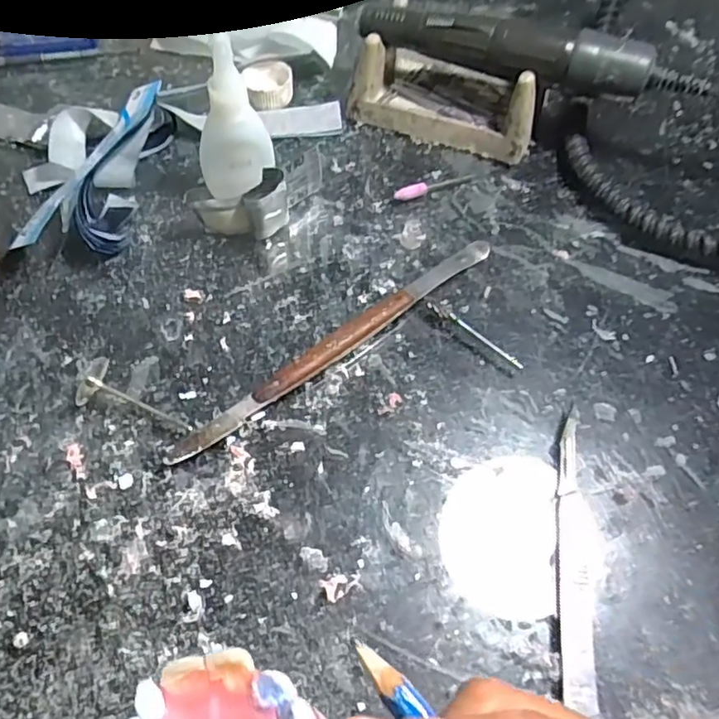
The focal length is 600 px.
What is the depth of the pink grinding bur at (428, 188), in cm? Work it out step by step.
Edge pixels: (393, 199), (472, 174)
True size parallel to the image plane ≈ 4.2 cm
Size in the image = √((472 − 393)² + (199 − 174)²) = 83 px
Distance from the camera = focal length × true size / size in the image = 600 × 4.2 / 83 = 30.4 cm
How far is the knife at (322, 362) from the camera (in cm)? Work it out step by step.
Edge pixels: (166, 464), (486, 242)
True size parallel to the image plane ≈ 16.8 cm
Size in the image = √((486 − 166)² + (464 − 242)²) = 389 px
Distance from the camera = focal length × true size / size in the image = 600 × 16.8 / 389 = 25.9 cm
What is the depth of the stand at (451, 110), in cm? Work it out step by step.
Edge pixels: (352, 78), (533, 122)
True size parallel to the image plane ≈ 10.1 cm
Size in the image = √((533 − 352)² + (122 − 78)²) = 186 px
Distance from the camera = focal length × true size / size in the image = 600 × 10.1 / 186 = 32.6 cm
